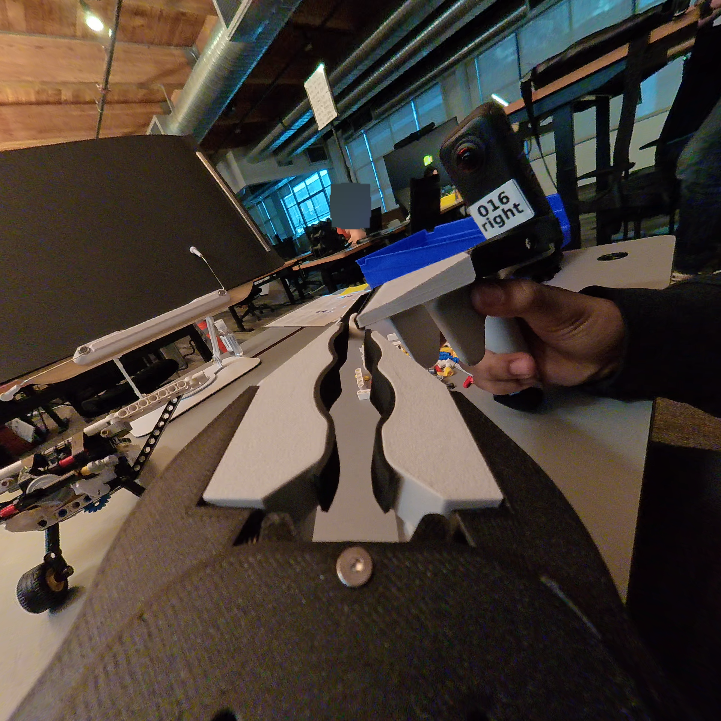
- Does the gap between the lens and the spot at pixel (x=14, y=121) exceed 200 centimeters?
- Yep
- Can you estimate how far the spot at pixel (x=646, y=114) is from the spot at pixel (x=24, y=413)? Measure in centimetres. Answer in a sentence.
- Taking depth into account, the spot at pixel (x=24, y=413) and the spot at pixel (x=646, y=114) are 711 centimeters apart.
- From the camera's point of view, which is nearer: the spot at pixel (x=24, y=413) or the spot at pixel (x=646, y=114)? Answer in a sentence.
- Comparing the spot at pixel (x=24, y=413) and the spot at pixel (x=646, y=114), the smaller distance from the camera belongs to the spot at pixel (x=24, y=413).
